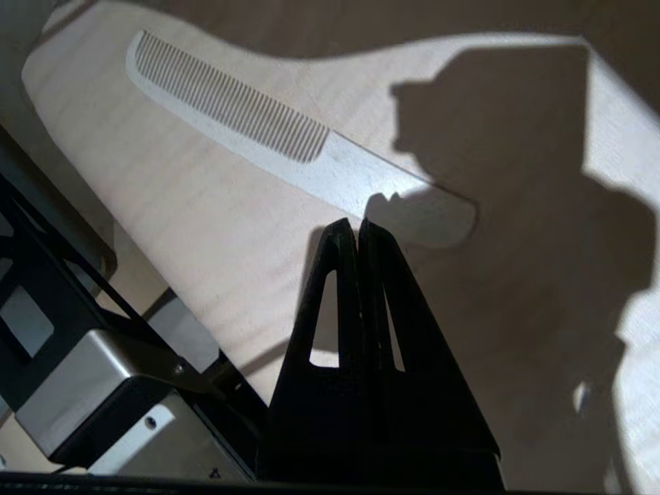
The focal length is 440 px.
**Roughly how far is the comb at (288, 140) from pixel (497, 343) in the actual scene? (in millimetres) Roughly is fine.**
Around 112 millimetres

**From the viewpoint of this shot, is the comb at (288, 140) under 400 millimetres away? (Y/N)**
Y

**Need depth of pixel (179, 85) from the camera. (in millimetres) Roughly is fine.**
Around 189 millimetres

